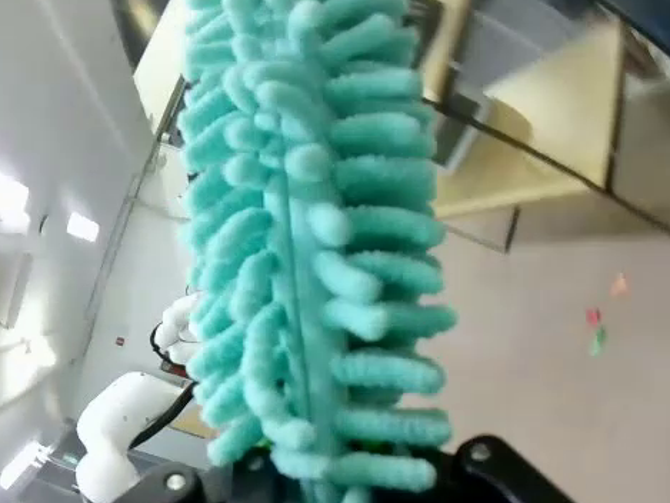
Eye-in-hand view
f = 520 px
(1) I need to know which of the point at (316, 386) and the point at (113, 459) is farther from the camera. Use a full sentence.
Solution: As for the point at (316, 386) and the point at (113, 459), the farther away is the point at (113, 459).
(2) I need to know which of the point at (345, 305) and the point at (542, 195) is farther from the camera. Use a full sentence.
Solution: As for the point at (345, 305) and the point at (542, 195), the farther away is the point at (542, 195).
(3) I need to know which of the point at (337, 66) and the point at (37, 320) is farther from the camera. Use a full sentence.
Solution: As for the point at (337, 66) and the point at (37, 320), the farther away is the point at (37, 320).
